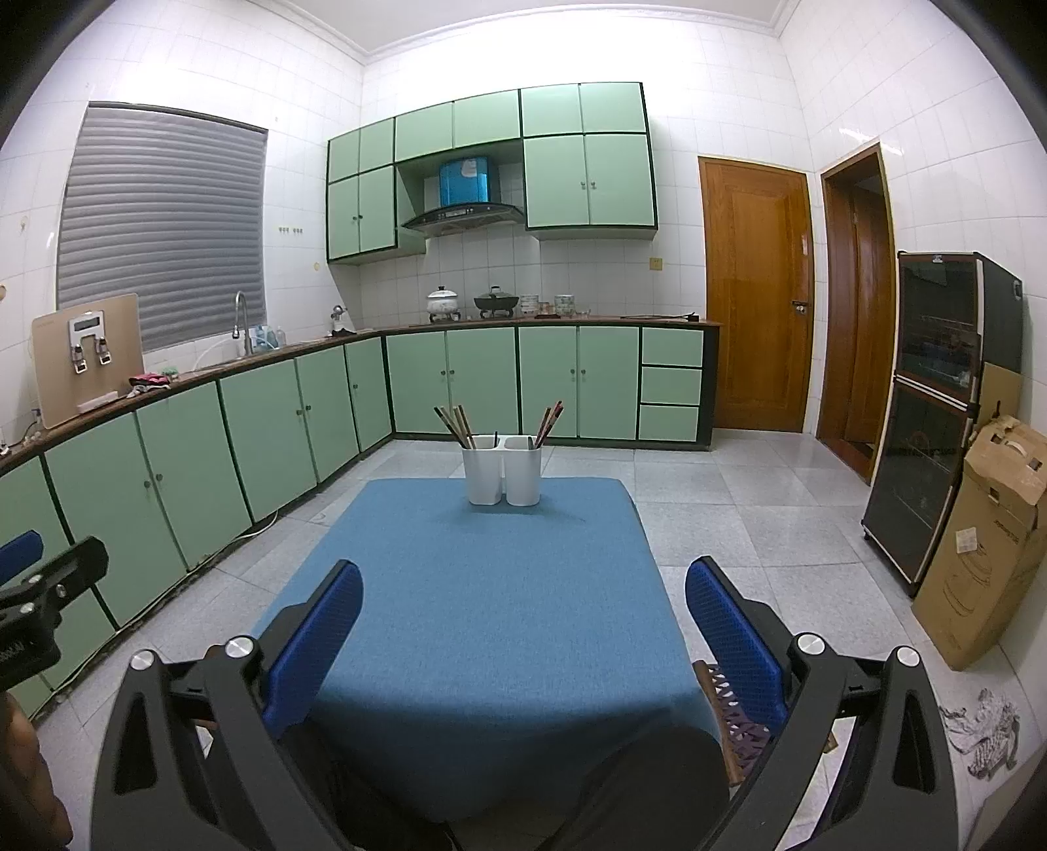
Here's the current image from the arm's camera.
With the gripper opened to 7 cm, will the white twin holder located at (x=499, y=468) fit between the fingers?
No
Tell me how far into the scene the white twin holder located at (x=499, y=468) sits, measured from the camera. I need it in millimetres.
Close to 769 mm.
